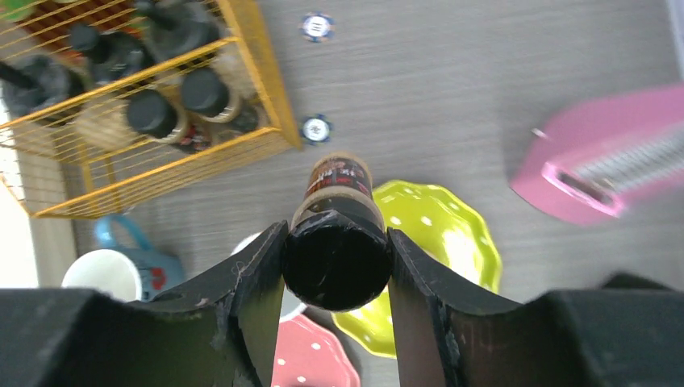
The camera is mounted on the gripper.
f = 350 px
**Question:** If you measured straight from the point at [10, 255] to the point at [419, 329] with a ruler, what would you get? Measure in centimetres. Number only.
**Answer:** 55.9

**Question:** What depth does the camera see the point at [119, 276] at? Measure in centimetres. Number only.
**Answer:** 35.6

**Question:** distance from camera to the point at [419, 329]? Measure in centimetres. Number only.
**Answer:** 8.3

**Question:** Quick one: the point at [173, 25] or the point at [337, 170], which is farther out from the camera?
**Answer:** point at [173, 25]

**Question:** What's the 3D distance the point at [337, 170] to the point at [173, 25]? Measure in centimetres. Number only.
**Answer:** 22.4

**Question:** What is the distance between the camera and the point at [10, 255]? Measure in centimetres. Number only.
**Answer:** 43.1

**Question:** Compute the depth of the point at [592, 73] in camera coordinates. Measure in centimetres. Number only.
**Answer:** 40.5

